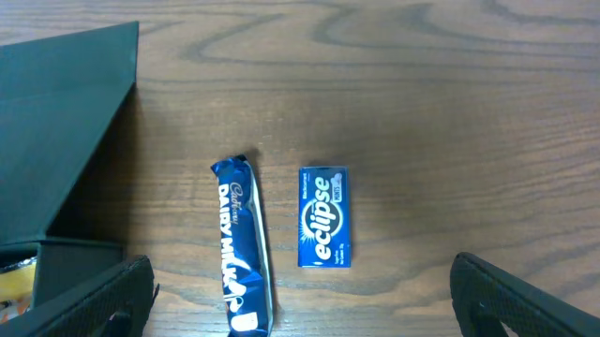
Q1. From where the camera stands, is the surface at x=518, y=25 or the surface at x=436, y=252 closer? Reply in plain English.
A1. Between the surface at x=518, y=25 and the surface at x=436, y=252, the one closer to the camera is the surface at x=436, y=252.

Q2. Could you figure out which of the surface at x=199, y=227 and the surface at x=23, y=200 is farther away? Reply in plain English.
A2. Of the surface at x=199, y=227 and the surface at x=23, y=200, the one sitting further away is the surface at x=199, y=227.

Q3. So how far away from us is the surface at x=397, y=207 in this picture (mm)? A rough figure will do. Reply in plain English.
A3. From where the picture was taken, the surface at x=397, y=207 is about 250 mm away.

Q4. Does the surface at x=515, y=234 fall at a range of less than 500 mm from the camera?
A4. yes

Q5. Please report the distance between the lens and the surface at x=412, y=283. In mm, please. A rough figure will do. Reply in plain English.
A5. The surface at x=412, y=283 appears at a camera distance of 232 mm.

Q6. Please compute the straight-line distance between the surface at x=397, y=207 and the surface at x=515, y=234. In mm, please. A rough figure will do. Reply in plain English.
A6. In the real scene, the surface at x=397, y=207 and the surface at x=515, y=234 are separated by 91 mm, point to point.

